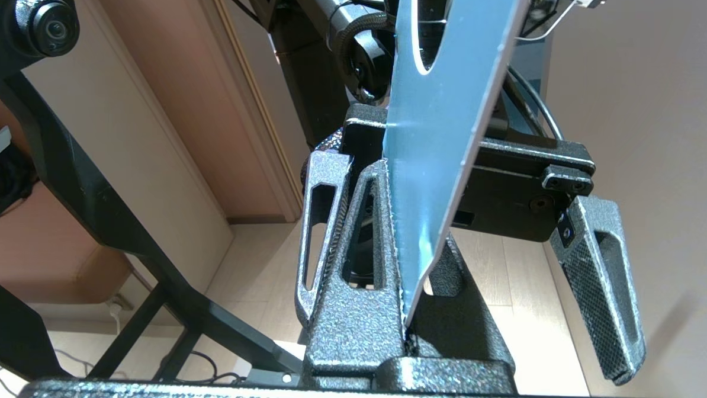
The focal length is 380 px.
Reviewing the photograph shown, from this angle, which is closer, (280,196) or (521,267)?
(521,267)

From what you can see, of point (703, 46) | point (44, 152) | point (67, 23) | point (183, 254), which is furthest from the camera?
point (183, 254)

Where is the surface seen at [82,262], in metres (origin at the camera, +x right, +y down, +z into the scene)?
(-0.750, 0.175, 1.034)

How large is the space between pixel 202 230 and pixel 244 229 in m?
0.216

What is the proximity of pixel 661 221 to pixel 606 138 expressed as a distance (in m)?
0.199

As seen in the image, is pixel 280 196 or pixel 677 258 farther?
pixel 280 196

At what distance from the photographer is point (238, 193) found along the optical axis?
148.5 centimetres

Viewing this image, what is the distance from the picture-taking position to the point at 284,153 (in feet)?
4.513

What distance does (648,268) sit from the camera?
57.1 centimetres

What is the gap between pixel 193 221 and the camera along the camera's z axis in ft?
4.504

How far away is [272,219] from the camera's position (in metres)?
1.534

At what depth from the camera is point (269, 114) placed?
1.295 metres

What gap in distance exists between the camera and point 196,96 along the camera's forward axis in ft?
4.057

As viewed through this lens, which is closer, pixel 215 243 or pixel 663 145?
pixel 663 145

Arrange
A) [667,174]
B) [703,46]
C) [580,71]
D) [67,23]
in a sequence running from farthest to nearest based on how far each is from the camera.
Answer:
[580,71] → [667,174] → [703,46] → [67,23]

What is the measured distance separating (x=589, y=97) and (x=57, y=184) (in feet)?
2.715

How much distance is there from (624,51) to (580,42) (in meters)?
0.187

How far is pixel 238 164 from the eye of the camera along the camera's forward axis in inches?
54.61

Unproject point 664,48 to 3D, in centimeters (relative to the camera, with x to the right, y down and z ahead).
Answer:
(39.1, -19.0, 47.4)

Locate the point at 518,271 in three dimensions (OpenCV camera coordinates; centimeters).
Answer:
(49.2, 21.7, 114.1)

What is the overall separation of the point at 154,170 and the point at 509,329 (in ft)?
3.890

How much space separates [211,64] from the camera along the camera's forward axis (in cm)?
115.6

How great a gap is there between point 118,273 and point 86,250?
130mm
